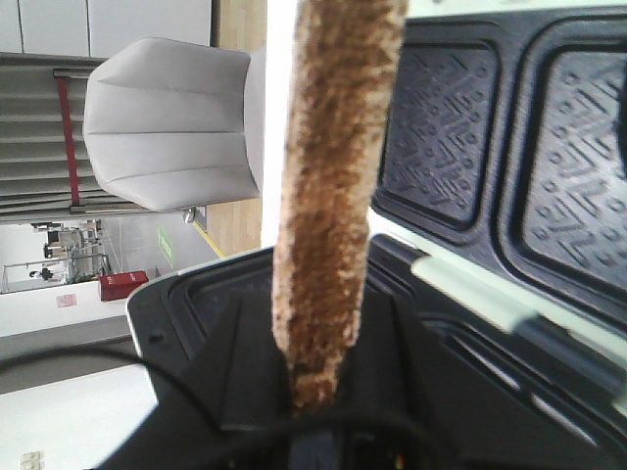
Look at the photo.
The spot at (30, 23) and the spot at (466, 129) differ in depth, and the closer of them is the spot at (466, 129).
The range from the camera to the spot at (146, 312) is 10.8 in.
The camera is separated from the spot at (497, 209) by 10.5 in.
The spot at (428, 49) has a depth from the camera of 11.8 in.
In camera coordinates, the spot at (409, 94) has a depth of 12.9 in.
